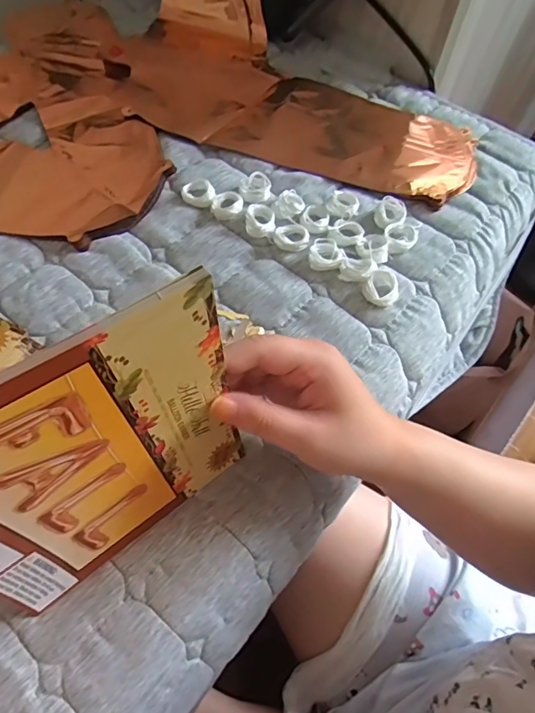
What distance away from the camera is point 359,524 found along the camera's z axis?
1.675 ft

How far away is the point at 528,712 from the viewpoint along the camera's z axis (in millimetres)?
249

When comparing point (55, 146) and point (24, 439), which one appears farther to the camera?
point (55, 146)

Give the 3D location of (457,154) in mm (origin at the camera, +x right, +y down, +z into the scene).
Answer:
(191, -204, 500)

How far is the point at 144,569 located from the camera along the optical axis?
313 millimetres

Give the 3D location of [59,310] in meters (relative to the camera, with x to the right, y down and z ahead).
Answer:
(-0.173, -0.038, 0.403)

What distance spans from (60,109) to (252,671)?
3.432 feet

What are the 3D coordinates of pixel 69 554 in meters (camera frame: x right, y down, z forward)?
(-0.117, 0.117, 0.285)

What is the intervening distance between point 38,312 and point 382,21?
1.590ft

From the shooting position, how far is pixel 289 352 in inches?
10.60

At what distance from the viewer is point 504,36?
69.8cm

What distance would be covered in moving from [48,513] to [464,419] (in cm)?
93.5

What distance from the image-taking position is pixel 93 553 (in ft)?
0.987

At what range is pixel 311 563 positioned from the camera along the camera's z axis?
1.673 ft

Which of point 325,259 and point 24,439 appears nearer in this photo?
point 24,439

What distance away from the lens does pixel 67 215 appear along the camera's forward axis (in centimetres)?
44.7

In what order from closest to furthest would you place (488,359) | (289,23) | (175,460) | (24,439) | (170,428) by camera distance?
(24,439) → (170,428) → (175,460) → (289,23) → (488,359)

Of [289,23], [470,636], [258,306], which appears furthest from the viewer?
[289,23]

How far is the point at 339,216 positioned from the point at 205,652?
14.50 inches

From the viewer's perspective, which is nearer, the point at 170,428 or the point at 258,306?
the point at 170,428

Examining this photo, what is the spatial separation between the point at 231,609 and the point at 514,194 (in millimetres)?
456

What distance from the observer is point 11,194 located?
44.6 centimetres

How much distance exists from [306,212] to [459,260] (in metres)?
0.144
